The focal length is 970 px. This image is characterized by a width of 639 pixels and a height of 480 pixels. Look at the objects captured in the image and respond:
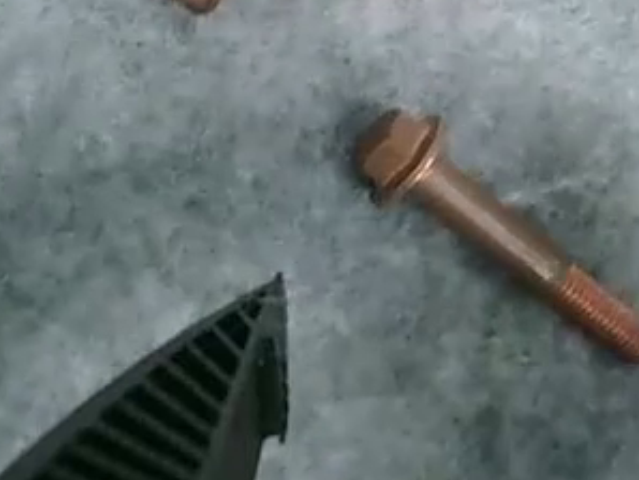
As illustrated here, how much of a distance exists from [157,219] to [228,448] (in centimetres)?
7.4

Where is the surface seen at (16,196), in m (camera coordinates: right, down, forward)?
(-0.051, -0.007, 0.164)

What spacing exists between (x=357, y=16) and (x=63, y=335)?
0.091 meters

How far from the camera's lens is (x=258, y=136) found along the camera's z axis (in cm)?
18.6

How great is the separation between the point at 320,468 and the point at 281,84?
73 millimetres

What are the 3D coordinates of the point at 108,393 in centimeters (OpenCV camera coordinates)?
(-2.3, 1.6, 10.8)

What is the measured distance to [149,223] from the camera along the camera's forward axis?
17.2 centimetres

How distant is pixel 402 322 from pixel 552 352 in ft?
0.114

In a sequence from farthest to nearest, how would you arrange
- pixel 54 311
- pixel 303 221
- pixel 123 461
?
1. pixel 303 221
2. pixel 54 311
3. pixel 123 461

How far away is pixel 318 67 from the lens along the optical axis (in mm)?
196

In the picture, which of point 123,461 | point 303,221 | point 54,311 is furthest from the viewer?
point 303,221

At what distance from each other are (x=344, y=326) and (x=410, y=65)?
6.1cm

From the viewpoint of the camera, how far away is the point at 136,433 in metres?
0.105

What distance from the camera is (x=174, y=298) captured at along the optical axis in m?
0.170

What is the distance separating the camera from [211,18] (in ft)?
0.620

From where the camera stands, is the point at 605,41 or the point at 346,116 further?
the point at 605,41

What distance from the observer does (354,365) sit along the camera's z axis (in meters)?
0.180

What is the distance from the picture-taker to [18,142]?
6.57 inches

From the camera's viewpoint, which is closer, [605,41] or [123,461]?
[123,461]

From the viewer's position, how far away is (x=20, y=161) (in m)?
0.166

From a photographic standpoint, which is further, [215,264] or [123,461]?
[215,264]

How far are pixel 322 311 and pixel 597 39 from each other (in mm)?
104

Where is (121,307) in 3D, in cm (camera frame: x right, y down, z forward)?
(-3.3, 1.1, 16.6)
